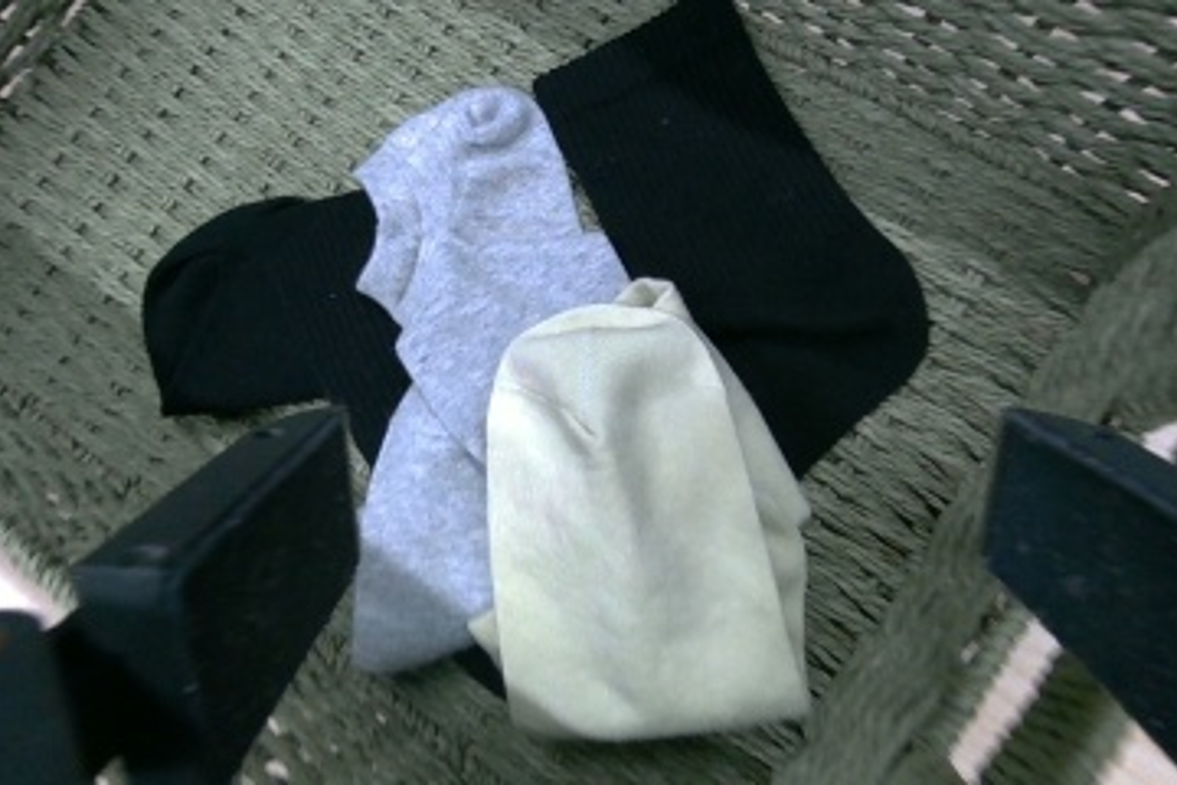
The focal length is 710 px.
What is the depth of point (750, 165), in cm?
23.1
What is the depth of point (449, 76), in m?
0.259
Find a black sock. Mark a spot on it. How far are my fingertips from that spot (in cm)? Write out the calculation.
Where the fingertips would meet: at (663, 433), depth ≈ 11.2 cm
Black sock: at (730, 217), depth ≈ 22.9 cm
Ahead = object depth - fingertip depth = 22.9 - 11.2 = 11.7 cm
Right of the fingertips ≈ 3.1 cm
Down from the fingertips ≈ -6.3 cm
Total distance = √(ahead² + right² + down²) = √(11.7² + 3.1² + (-6.3)²) = 13.6 cm
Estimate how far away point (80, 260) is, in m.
0.265
